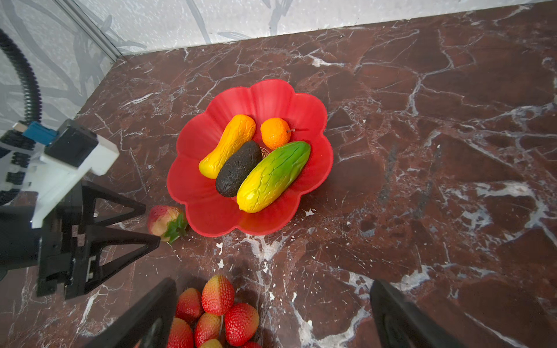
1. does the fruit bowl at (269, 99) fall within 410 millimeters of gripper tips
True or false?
True.
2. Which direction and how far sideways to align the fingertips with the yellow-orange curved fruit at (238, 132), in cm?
4.9 centimeters to the left.
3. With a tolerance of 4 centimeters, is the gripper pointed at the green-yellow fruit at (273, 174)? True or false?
True.
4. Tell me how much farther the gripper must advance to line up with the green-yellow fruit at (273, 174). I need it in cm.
16.9 centimeters.
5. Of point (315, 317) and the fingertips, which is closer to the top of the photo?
The fingertips.
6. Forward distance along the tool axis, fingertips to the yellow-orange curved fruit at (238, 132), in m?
0.254 meters.
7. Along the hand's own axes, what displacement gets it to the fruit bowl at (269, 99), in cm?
0.1 centimeters to the right, then 4.3 centimeters up, then 29.8 centimeters forward.
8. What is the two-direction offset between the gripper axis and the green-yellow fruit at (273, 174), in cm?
0.6 centimeters to the right, then 2.9 centimeters down.
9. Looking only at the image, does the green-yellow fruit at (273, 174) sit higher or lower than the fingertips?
Higher.
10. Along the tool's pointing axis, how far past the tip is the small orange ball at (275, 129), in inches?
9.1 inches.
